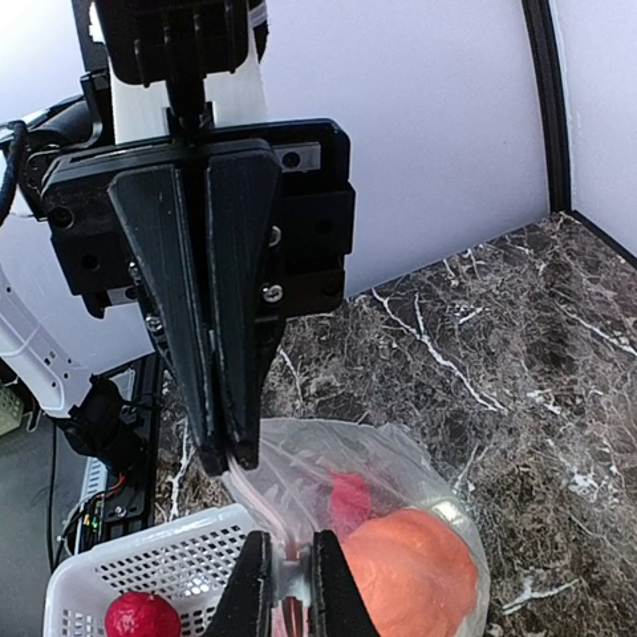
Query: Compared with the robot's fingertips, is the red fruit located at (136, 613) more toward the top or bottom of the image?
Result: bottom
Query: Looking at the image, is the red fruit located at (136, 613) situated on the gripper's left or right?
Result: left
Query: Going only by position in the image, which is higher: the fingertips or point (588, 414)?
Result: point (588, 414)
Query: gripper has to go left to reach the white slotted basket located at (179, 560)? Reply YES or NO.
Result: YES
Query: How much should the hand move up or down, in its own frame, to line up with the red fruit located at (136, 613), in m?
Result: 0.296 metres down
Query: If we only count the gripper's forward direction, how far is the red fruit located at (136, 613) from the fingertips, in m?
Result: roughly 0.125 metres
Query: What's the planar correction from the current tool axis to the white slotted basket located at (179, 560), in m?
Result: 0.103 metres left; 0.273 metres down
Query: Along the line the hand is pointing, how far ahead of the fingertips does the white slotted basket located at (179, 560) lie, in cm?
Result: roughly 17.6 centimetres
